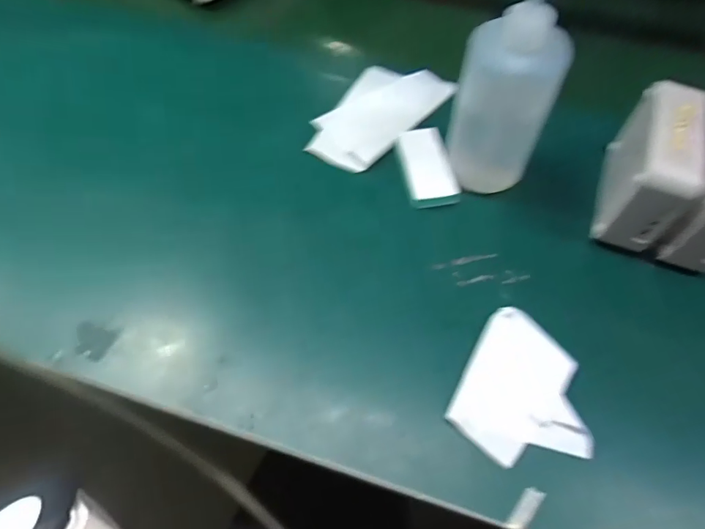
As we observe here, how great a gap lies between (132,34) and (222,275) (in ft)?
1.170

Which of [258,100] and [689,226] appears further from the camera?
[258,100]

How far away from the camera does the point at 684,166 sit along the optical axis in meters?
0.385

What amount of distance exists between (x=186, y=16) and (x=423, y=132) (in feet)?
1.348

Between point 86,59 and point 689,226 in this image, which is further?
point 86,59

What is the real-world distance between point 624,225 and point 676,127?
0.084m

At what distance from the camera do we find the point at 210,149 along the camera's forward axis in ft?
2.389

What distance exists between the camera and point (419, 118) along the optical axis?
1.715 feet

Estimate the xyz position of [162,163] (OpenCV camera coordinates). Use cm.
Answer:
(-27.9, -14.7, 71.8)

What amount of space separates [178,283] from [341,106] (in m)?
0.382

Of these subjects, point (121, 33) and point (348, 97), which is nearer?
point (348, 97)

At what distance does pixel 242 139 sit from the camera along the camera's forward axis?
733mm

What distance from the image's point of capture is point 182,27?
0.689 metres

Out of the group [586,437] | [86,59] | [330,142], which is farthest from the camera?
[86,59]

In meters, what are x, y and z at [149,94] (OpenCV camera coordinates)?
(-0.288, -0.241, 0.698)

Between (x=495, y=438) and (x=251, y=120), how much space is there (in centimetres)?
56.6

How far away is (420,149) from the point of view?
0.493 meters

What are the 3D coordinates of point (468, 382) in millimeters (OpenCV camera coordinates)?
(88, 90, 376)

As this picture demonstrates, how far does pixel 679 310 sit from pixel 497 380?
0.245m

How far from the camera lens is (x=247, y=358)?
0.737m

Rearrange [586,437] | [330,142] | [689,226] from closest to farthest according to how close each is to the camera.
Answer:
[586,437], [689,226], [330,142]

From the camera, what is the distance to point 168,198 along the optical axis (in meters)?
0.729

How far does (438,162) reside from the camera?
0.483 m
